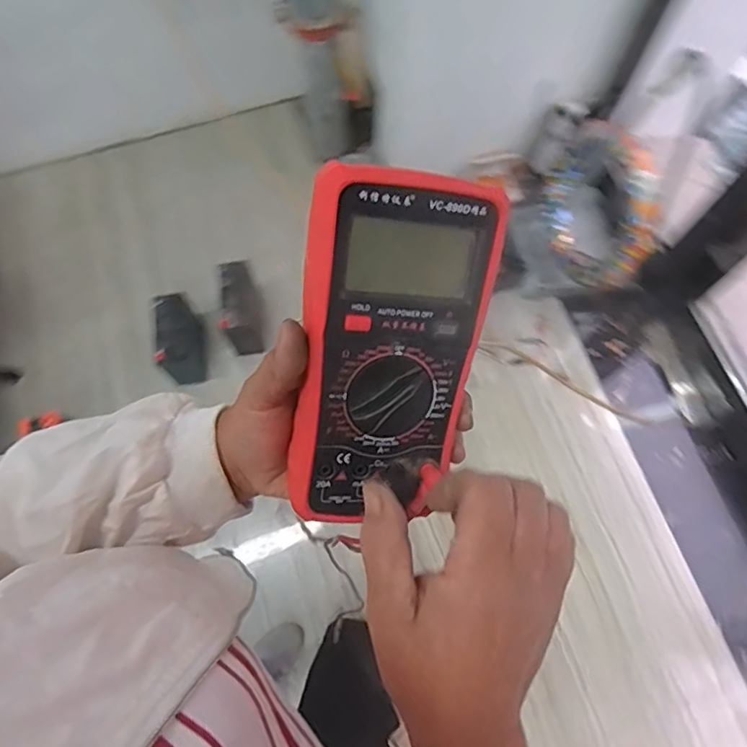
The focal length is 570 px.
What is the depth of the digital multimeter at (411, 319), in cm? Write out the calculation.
Endpoints: (402, 168), (359, 522)
Real size: about 18.3 cm
Size in pixels = sqrt((402 - 359)^2 + (522 - 168)^2) = 357 px
Depth = focal length * real size / size in pixels = 570 * 18.3 / 357 = 29.2 cm
